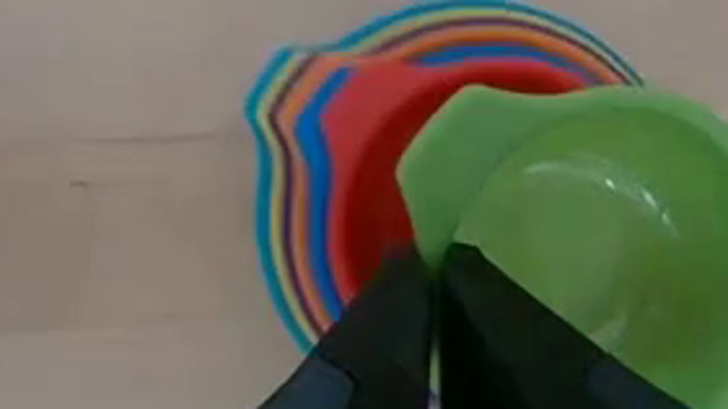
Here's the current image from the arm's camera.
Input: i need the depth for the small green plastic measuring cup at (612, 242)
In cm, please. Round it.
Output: 13 cm
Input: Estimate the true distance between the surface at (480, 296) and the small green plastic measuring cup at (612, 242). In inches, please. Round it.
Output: 2 in
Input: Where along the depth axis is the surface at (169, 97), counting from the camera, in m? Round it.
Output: 0.22 m
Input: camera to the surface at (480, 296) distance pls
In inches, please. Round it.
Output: 4 in
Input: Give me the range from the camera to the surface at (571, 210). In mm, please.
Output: 130 mm
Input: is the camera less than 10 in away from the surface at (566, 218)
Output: Yes
